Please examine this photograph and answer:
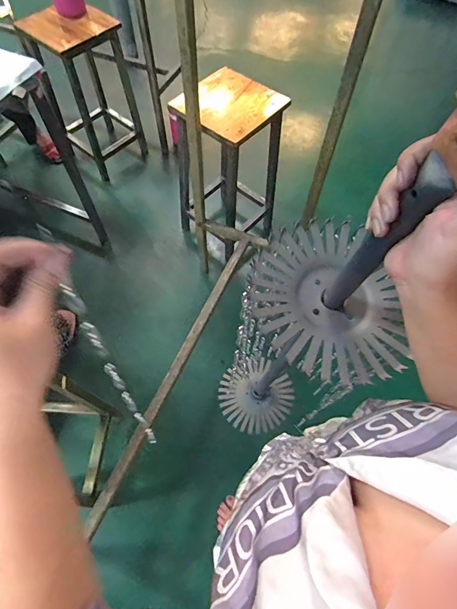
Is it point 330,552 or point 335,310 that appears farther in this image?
point 335,310

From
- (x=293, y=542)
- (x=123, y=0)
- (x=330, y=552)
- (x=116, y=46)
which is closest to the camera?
(x=330, y=552)

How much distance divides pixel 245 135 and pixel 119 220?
0.873m

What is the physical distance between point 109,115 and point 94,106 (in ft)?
0.293

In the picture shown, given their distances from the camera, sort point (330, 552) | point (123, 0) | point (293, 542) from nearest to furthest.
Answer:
point (330, 552) → point (293, 542) → point (123, 0)

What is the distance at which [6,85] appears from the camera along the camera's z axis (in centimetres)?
98.7

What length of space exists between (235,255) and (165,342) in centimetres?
59.8

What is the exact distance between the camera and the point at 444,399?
1.138ft

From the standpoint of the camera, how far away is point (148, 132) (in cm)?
198.7

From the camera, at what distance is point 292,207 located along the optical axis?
6.512ft

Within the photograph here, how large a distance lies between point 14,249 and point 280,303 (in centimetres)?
26.8

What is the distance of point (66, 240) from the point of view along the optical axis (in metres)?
1.703

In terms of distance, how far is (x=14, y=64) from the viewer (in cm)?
103.1

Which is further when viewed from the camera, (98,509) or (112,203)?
(112,203)

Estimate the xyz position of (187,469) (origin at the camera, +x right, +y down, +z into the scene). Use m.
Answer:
(-0.138, 0.552, 1.216)

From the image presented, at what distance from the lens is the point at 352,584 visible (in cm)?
20.1

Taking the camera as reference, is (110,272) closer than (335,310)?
No

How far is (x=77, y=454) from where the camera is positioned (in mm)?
1215

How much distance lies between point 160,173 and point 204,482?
65.15 inches

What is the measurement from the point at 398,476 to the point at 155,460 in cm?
110.5

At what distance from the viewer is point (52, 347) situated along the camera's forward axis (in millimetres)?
253

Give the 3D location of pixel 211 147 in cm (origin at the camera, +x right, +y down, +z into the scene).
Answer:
(-7.9, -71.4, 165.0)

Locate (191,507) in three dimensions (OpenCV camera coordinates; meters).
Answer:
(-0.122, 0.664, 1.188)
